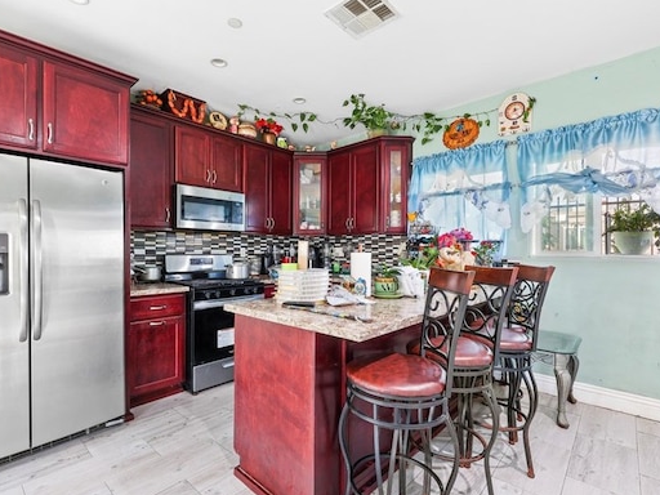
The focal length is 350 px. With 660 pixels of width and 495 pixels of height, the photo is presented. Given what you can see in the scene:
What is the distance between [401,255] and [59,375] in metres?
3.21

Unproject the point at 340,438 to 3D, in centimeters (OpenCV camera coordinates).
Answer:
(4, 79, 142)

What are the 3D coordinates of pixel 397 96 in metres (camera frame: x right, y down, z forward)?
(0.63, -1.44, 3.38)

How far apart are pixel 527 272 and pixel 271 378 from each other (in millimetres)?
1588

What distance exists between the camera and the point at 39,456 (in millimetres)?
1955

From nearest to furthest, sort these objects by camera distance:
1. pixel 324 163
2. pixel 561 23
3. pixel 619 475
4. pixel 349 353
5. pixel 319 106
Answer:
pixel 349 353
pixel 619 475
pixel 561 23
pixel 319 106
pixel 324 163

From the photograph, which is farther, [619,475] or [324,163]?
[324,163]

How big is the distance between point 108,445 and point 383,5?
3.18 metres

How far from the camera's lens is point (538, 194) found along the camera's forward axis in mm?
3038

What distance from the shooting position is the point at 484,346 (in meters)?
1.71

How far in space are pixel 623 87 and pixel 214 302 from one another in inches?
143

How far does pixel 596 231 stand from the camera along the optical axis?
2.87 m

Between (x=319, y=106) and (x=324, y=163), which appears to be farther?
(x=324, y=163)

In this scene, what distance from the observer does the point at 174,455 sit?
2013 millimetres

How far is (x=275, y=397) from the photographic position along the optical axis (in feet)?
5.25

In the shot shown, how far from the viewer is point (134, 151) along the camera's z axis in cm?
294

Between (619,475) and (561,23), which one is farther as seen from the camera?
(561,23)

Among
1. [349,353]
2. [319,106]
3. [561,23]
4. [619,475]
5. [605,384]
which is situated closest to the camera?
[349,353]

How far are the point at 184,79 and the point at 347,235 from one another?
2389 millimetres

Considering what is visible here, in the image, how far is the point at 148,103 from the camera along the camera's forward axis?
3071 mm

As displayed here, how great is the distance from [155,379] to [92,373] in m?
0.63

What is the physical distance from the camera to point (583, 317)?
9.50ft

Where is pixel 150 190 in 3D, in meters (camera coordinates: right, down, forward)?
(-1.62, -0.51, 3.06)
